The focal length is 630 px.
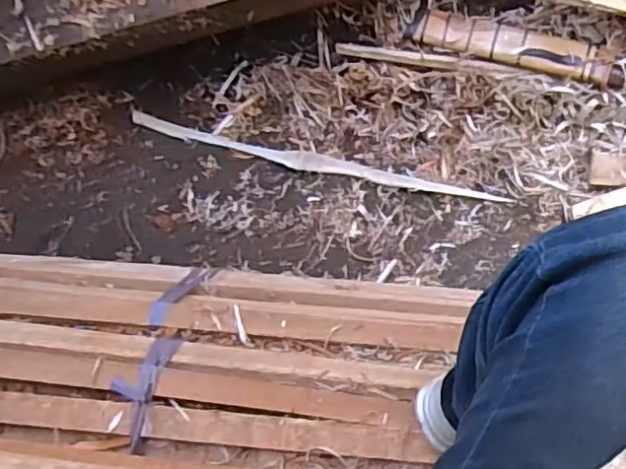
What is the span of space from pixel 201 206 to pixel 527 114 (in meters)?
0.551

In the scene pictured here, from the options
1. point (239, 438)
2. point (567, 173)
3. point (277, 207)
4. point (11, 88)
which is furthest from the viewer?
point (11, 88)

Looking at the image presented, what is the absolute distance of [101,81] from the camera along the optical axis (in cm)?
118.9

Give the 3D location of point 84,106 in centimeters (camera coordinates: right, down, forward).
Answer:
(-37.1, -21.6, 119.0)

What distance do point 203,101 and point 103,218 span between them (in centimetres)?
25.5

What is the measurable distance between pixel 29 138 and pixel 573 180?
2.983ft

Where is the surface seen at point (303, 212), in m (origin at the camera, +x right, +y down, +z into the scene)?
(-0.009, -0.036, 1.054)

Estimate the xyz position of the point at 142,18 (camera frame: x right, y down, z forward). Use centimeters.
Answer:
(-23.7, -31.7, 100.8)

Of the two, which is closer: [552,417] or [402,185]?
[552,417]

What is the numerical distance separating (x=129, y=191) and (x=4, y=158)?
0.757 ft

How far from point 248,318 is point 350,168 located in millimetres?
359

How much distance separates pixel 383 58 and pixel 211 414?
632mm

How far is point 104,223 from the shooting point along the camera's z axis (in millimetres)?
1113

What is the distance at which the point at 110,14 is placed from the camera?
100.8 cm

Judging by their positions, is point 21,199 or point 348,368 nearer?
point 348,368

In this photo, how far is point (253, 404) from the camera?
2.344ft

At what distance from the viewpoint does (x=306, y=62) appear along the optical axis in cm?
112.8

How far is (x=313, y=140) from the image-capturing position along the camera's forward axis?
111.5cm

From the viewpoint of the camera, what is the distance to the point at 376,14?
3.469 feet

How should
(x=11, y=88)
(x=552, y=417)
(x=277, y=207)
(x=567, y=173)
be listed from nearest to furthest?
(x=552, y=417) → (x=567, y=173) → (x=277, y=207) → (x=11, y=88)

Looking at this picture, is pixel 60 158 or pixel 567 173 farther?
pixel 60 158

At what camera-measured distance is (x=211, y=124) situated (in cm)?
115.5

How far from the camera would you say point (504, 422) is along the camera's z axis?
0.917ft
